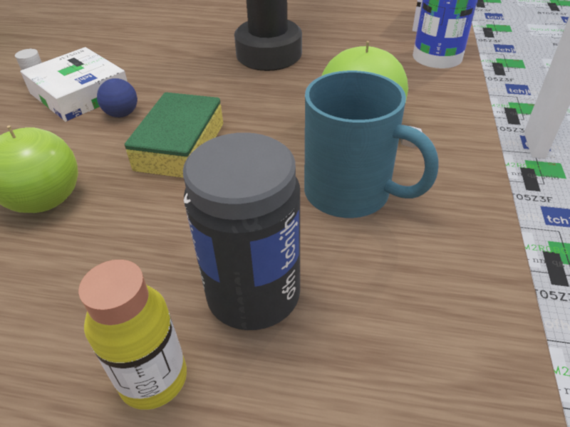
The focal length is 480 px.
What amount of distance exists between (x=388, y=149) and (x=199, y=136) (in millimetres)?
173

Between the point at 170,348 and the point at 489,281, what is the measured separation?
0.225 meters

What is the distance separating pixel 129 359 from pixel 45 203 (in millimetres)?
195

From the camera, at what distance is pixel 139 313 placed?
9.21 inches

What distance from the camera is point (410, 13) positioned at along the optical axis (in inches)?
27.09

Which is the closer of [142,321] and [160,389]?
[142,321]

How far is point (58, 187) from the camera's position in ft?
1.239

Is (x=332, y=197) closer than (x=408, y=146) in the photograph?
Yes

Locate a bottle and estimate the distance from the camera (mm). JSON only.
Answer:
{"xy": [132, 334], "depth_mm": 234}

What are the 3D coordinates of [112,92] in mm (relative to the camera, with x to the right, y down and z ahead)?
(-172, -121, 476)

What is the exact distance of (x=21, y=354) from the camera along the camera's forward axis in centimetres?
30.7

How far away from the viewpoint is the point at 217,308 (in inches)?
12.01

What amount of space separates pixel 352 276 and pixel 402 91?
142 mm

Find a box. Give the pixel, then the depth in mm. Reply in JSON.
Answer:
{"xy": [70, 82], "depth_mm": 504}

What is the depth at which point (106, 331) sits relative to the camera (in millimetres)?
231

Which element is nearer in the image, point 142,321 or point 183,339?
point 142,321

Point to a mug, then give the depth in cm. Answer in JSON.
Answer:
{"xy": [358, 147], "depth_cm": 34.1}

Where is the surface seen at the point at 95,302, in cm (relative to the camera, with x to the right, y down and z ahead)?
(-8.8, 4.1, 22.2)

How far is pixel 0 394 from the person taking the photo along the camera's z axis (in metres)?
0.288

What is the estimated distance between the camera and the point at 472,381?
0.945 ft

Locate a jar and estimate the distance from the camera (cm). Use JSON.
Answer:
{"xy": [245, 228], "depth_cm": 24.6}
